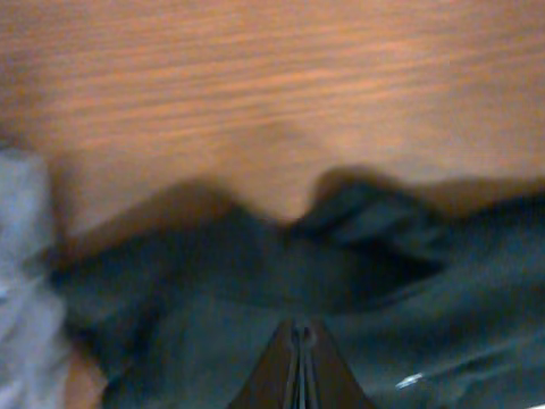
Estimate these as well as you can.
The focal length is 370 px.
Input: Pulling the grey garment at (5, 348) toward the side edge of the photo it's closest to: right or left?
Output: left
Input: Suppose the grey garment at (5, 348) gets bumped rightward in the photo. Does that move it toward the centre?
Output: yes
